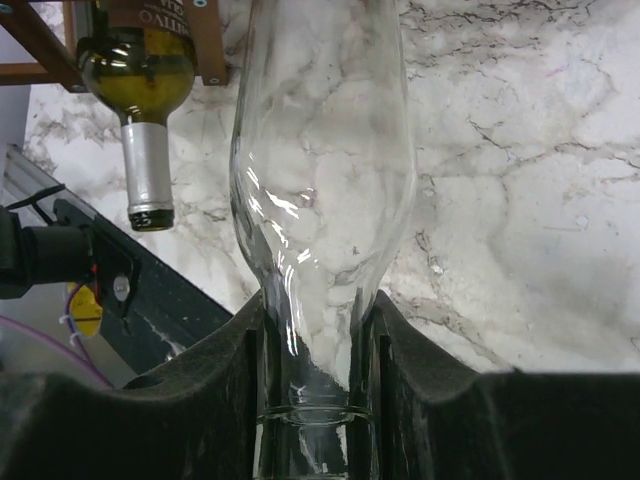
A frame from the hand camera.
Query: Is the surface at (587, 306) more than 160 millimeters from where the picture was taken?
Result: yes
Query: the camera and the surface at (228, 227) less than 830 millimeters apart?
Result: yes
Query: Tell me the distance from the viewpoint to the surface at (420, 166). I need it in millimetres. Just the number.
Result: 259
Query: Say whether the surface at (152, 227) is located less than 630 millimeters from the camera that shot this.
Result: yes
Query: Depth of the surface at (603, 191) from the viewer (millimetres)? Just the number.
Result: 200
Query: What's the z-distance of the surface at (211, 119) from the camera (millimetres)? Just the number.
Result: 378
